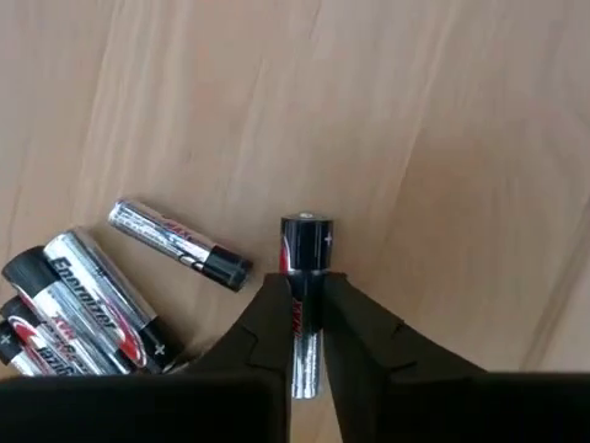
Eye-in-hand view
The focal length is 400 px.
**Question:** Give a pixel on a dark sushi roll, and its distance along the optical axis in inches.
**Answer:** I can't answer that: there isn't a dark sushi roll in the photo.

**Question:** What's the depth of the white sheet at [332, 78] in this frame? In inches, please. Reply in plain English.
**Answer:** I can't tell, because I don't see any white sheet.

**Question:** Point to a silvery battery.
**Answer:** [302, 295]

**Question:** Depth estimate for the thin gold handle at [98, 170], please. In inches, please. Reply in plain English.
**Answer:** I can't spot any thin gold handle.

